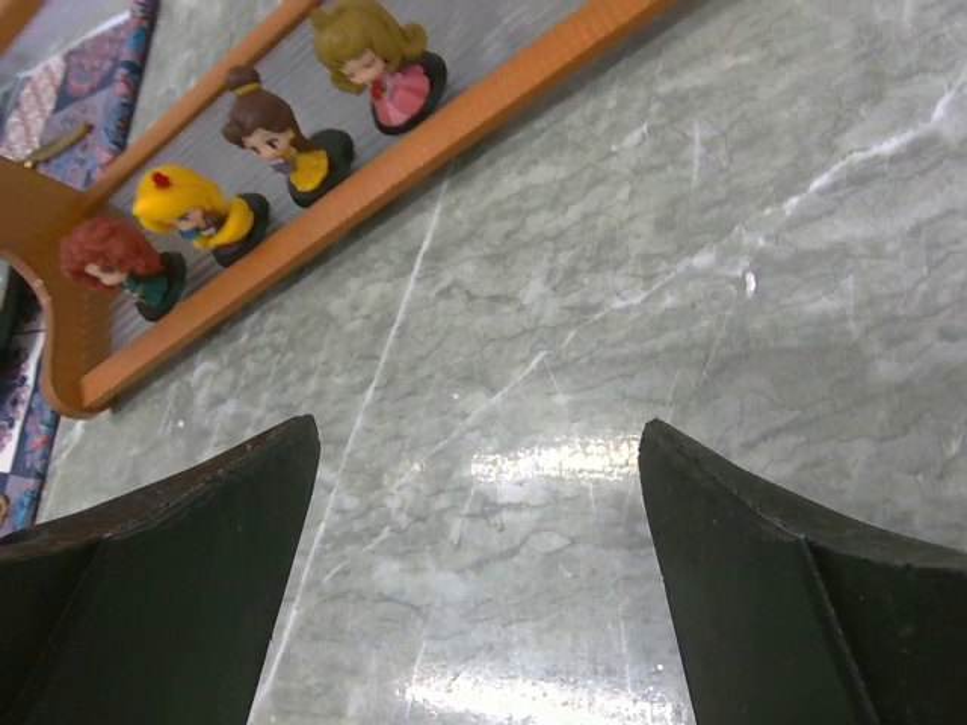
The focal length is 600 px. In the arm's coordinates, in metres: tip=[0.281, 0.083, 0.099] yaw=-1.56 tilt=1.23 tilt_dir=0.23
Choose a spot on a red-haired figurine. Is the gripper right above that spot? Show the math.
Red-haired figurine: at (109, 256)
Where the gripper would land: (608, 470)
Offset right in the image ≈ -0.254 m
Offset up in the image ≈ 0.122 m
Image right, in the arm's axes = (cos(yaw), sin(yaw)) = (cos(-1.56), sin(-1.56)) = (0.011, -1.000)
Image up, in the arm's axes = (-sin(yaw), cos(yaw)) = (1.000, 0.011)
Move = offset right × image right + offset up × image up = -0.254 × (0.011, -1.000) + 0.122 × (1.000, 0.011) = (0.119, 0.255) m
Goal = tip + move = (0.281, 0.083) + (0.119, 0.255) = (0.400, 0.338) m
Length of the move = √(0.119² + 0.255²) = 0.281 m
Lined up (within 0.02 m)? 0.281 ≥ 0.02, so no
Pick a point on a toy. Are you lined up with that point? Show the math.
Toy: at (263, 127)
Where the gripper would land: (608, 470)
Offset right in the image ≈ -0.131 m
Offset up in the image ≈ 0.156 m
Image right, in the arm's axes = (cos(yaw), sin(yaw)) = (cos(-1.56), sin(-1.56)) = (0.011, -1.000)
Image up, in the arm's axes = (-sin(yaw), cos(yaw)) = (1.000, 0.011)
Move = offset right × image right + offset up × image up = -0.131 × (0.011, -1.000) + 0.156 × (1.000, 0.011) = (0.155, 0.133) m
Goal = tip + move = (0.281, 0.083) + (0.155, 0.133) = (0.436, 0.216) m
Length of the move = √(0.155² + 0.133²) = 0.204 m
Lined up (within 0.02 m)? 0.204 ≥ 0.02, so no
